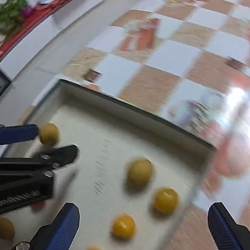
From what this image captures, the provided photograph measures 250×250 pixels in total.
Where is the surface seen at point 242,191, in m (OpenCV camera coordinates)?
(0.110, 0.061, 0.159)

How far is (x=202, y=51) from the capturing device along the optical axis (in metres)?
0.264

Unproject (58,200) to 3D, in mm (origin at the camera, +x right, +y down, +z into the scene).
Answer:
(-74, 80, 201)

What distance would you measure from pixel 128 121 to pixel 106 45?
6.39 inches

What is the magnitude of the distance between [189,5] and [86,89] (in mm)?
288

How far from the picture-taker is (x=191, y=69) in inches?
9.89

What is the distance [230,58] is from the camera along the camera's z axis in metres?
0.246

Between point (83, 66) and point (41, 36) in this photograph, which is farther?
point (41, 36)

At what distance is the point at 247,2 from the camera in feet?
1.050

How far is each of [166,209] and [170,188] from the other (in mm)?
20

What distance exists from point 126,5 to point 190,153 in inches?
68.43

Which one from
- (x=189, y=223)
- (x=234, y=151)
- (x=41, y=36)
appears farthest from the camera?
(x=41, y=36)

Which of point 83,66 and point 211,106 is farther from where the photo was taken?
point 83,66

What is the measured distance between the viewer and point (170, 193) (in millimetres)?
161

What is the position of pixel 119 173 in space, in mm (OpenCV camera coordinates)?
(-6, 49, 198)

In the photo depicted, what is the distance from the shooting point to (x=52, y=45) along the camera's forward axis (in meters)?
1.461

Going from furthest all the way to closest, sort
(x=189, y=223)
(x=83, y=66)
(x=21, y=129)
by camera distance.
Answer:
(x=83, y=66) > (x=21, y=129) > (x=189, y=223)

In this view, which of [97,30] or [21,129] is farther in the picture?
[97,30]

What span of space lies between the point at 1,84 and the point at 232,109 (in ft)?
4.970

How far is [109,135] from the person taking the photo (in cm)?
22.4

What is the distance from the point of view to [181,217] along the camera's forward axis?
164 mm

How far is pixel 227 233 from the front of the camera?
0.075m

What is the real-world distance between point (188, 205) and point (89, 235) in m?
0.100
